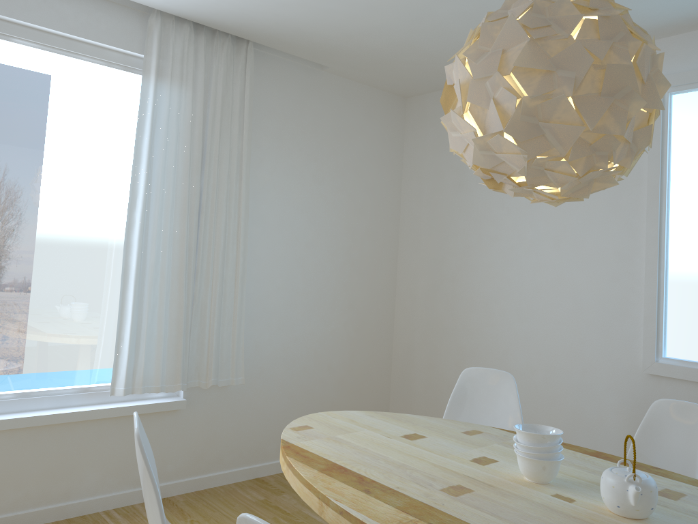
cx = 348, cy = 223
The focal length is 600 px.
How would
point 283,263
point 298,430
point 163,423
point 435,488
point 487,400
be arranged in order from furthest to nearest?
1. point 283,263
2. point 163,423
3. point 487,400
4. point 298,430
5. point 435,488

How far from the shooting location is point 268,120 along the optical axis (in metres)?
3.89

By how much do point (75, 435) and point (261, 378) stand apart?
1130mm

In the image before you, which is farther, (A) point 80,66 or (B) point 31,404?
(A) point 80,66

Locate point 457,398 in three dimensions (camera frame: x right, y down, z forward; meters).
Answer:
(0.54, 0.86, 2.99)

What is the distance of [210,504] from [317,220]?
1.86 meters

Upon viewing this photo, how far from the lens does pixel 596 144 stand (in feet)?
5.23

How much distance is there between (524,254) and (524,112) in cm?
239

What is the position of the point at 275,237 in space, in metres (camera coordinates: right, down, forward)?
(-0.48, 0.09, 3.92)

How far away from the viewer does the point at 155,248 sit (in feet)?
10.8

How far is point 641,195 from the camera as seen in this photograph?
3.30 m

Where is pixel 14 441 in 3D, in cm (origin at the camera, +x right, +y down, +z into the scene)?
(-162, 105, 292)

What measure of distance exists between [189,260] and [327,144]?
1334 millimetres

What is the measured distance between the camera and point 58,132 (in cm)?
315

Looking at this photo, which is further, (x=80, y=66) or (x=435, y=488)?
(x=80, y=66)

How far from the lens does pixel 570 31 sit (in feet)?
5.12

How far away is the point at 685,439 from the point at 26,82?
11.3 ft

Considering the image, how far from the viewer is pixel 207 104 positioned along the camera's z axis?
11.7 feet

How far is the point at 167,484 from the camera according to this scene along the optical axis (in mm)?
3412

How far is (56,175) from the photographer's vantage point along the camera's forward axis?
314 cm

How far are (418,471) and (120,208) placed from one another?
7.39ft

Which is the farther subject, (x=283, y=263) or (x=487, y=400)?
(x=283, y=263)

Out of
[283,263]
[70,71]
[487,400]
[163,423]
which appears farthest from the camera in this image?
[283,263]
